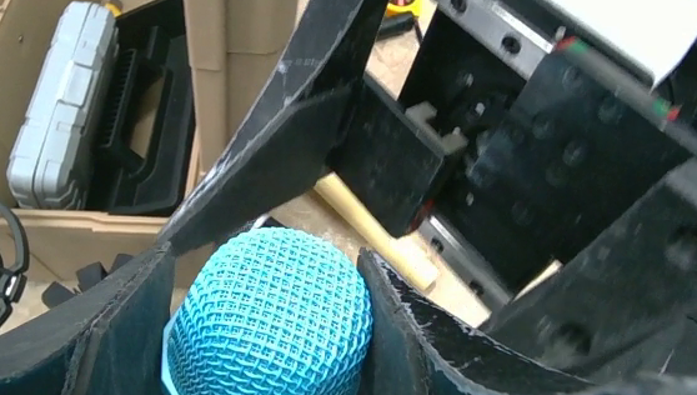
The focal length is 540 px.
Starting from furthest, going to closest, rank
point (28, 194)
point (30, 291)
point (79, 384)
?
point (30, 291)
point (28, 194)
point (79, 384)

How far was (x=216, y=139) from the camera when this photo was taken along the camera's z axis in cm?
26.5

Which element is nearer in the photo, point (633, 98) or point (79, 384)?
point (79, 384)

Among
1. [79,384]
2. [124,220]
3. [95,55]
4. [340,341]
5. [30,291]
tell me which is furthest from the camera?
[30,291]

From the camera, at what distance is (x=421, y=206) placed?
0.631 feet

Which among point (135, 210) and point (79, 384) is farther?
point (135, 210)

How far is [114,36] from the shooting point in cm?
49.7

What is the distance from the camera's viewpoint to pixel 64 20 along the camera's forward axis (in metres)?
0.457

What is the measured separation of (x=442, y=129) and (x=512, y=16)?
0.049 meters

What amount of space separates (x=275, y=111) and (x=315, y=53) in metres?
0.022

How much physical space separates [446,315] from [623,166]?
0.063m

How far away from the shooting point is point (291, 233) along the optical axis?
125 mm

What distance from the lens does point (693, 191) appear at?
4.33 inches

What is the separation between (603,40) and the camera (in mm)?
134

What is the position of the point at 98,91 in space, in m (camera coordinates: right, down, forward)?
(-0.231, -0.097, 0.470)

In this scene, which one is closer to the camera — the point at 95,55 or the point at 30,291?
the point at 95,55

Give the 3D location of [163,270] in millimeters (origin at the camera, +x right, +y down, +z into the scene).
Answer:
(-45, 17, 126)

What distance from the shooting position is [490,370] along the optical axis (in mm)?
74

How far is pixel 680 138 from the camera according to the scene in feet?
0.392

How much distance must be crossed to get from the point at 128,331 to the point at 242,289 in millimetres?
24

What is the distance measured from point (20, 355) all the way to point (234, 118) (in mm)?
198

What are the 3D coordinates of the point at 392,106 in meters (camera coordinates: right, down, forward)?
(0.014, -0.030, 0.181)

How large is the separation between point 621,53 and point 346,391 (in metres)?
0.101
